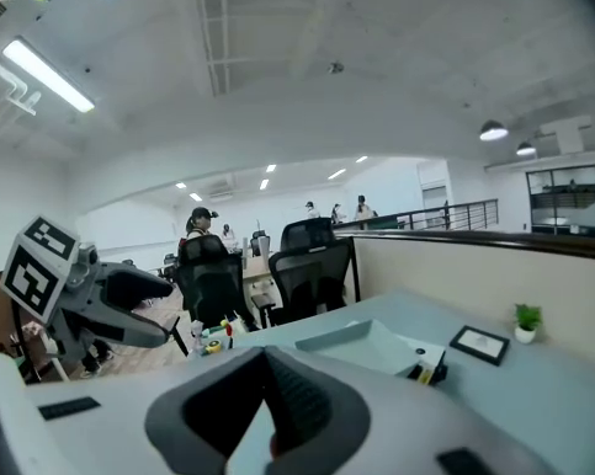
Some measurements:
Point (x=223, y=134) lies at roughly 243.8 centimeters from the camera.
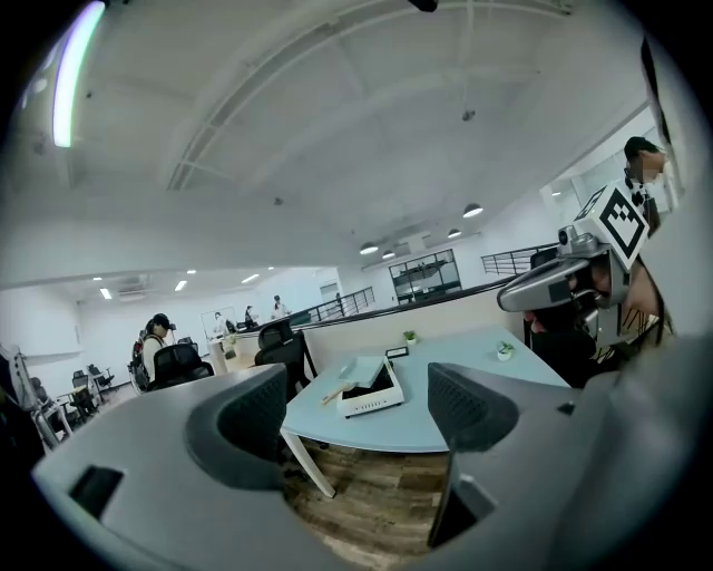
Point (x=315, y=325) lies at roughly 149.3 centimeters from the camera.
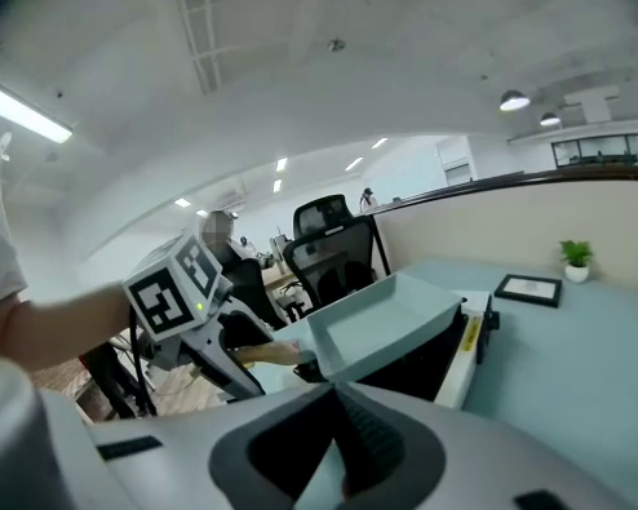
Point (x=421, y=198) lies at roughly 79.4 centimeters from the camera.
